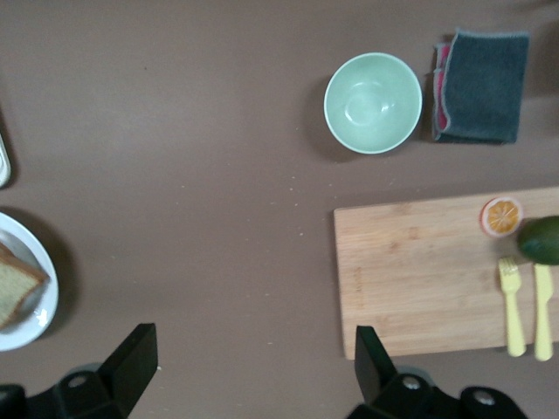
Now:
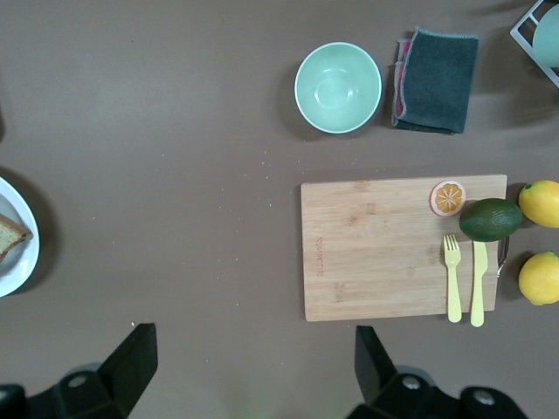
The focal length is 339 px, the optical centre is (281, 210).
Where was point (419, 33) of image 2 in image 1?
[460, 36]
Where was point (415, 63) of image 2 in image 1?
[457, 69]
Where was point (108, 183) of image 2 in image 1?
[127, 220]
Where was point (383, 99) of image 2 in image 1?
[422, 111]
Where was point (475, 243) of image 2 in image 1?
[536, 266]
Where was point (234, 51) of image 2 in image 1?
[254, 70]
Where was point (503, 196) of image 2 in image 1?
out of view
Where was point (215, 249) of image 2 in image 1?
[243, 284]
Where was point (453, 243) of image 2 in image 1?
[511, 266]
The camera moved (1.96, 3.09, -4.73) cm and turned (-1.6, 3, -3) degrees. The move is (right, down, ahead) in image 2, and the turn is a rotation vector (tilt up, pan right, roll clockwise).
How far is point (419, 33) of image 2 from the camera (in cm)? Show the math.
Match in image 1: (460, 36)
Lens distortion: small
With the camera's turn undone = (460, 36) rotated by (1.6, -3, 3) degrees = (449, 38)
Shift in x = 449 - 419 = 30 px
Pixels from centre = 449 - 281 = 168 px
Depth = (focal length · move right - pixels from centre · move ahead) / shift = (339 · 1.96 - 168 · (-4.73)) / 30 = (664.44 - (-794.64)) / 30 = 1459.08 / 30 = 48.6 cm
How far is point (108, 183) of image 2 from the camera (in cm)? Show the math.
Match in image 1: (127, 220)
Lens distortion: small
With the camera's turn undone = (127, 220) rotated by (1.6, -3, 3) degrees = (105, 202)
Shift in y = 202 - 183 = 19 px
Pixels from centre = 202 - 210 = -8 px
Depth = (focal length · move down - pixels from centre · move ahead) / shift = (339 · 3.09 - (-8) · (-4.73)) / 19 = (1047.51 - 37.84) / 19 = 1009.67 / 19 = 53.1 cm
